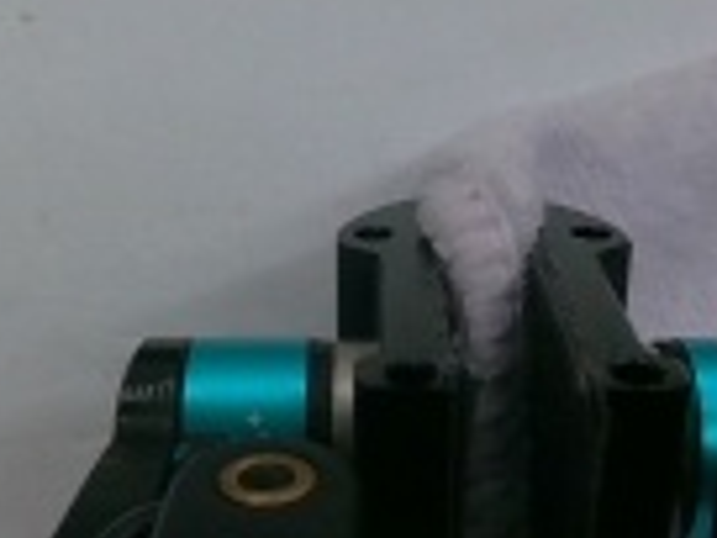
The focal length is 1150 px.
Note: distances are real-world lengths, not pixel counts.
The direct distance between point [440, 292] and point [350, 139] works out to 4.2 cm.
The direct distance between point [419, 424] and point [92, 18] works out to 7.4 cm.
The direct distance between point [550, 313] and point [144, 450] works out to 3.2 cm.
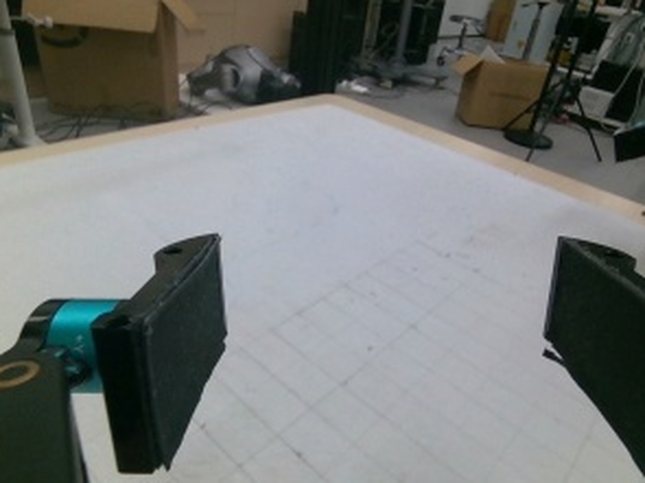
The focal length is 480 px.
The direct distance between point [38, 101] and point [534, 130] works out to 254.4 cm.
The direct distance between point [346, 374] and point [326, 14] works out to 127.5 cm.
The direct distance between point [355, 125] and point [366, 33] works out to 340.8 cm.
